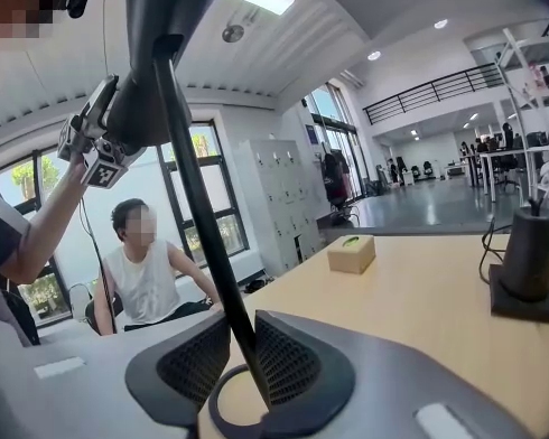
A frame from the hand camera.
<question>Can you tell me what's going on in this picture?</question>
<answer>A wide-angle view of a bright, open indoor workspace shows a person seated near windows, another person's arm by a mechanical device, a wooden-topped table with a box on it, and lockers behind.</answer>
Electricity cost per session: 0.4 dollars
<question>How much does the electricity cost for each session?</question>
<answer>0.4 dollars</answer>
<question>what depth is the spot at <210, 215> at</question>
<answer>0.3 feet</answer>
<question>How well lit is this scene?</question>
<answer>It is brightly lit, with daylight from the windows and ceiling lights on.</answer>
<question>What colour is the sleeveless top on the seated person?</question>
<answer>White</answer>
